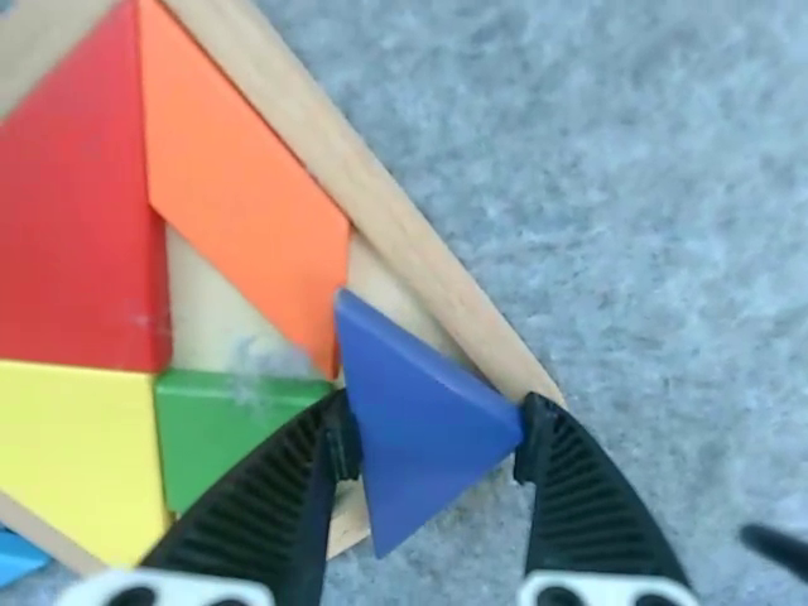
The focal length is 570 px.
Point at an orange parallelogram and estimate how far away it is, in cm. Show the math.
Location: (240, 203)
Endpoints: (182, 235), (283, 145)
Span in the image = √((283 − 182)² + (235 − 145)²) = 135 px
Physical span ≈ 2.5 cm
Depth = focal length × physical span / span in the image = 570 × 2.5 / 135 = 10.6 cm
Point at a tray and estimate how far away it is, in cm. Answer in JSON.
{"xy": [418, 272], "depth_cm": 10.9}
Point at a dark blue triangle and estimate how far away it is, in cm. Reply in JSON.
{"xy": [418, 423], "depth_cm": 10.8}
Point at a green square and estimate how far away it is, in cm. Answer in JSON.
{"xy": [221, 428], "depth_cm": 12.2}
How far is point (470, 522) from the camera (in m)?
0.145
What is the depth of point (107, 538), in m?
0.135
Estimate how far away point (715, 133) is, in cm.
10.7
